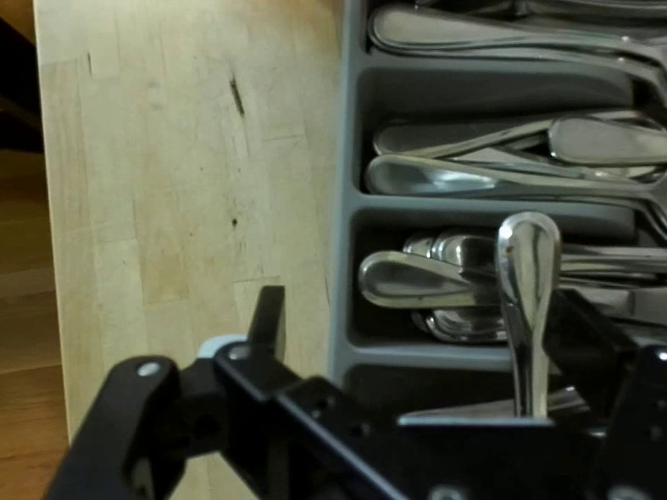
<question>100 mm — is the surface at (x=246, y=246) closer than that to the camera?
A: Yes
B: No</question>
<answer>B</answer>
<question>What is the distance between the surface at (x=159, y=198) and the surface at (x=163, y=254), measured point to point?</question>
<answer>29 mm</answer>
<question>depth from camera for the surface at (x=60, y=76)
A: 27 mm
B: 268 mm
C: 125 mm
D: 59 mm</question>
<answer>B</answer>
